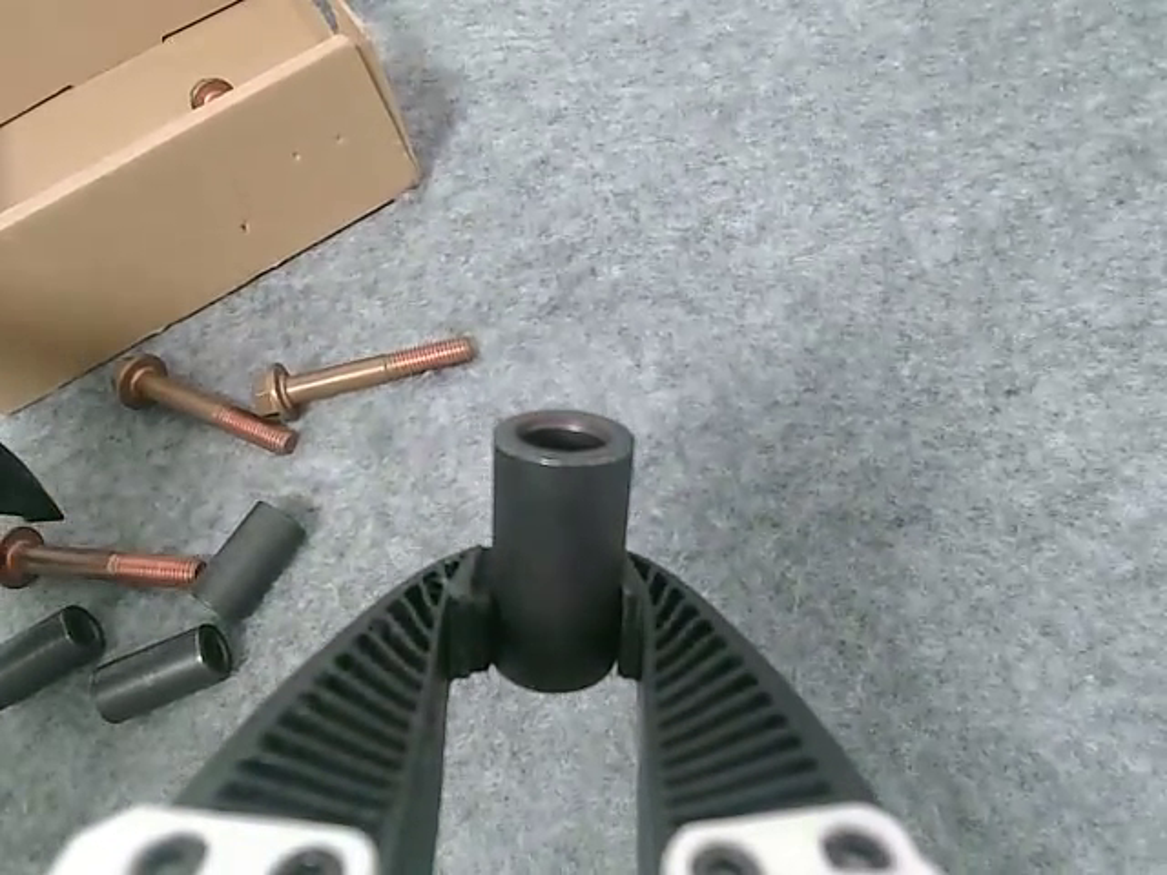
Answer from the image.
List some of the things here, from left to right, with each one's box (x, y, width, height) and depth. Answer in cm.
- cardboard box: [0, 0, 419, 412], 27.0 cm
- black plastic part: [0, 605, 106, 104], 24.8 cm
- copper bolt: [0, 527, 204, 62], 26.9 cm
- black plastic part: [91, 623, 142, 101], 23.9 cm
- copper bolt: [115, 354, 184, 102], 29.6 cm
- black plastic part: [177, 549, 304, 326], 8.9 cm
- copper bolt: [190, 78, 43, 31], 36.1 cm
- black plastic part: [193, 501, 113, 122], 25.0 cm
- copper bolt: [253, 337, 223, 82], 28.2 cm
- black plastic part: [487, 412, 146, 281], 11.7 cm
- black plastic part: [627, 556, 246, 317], 9.2 cm

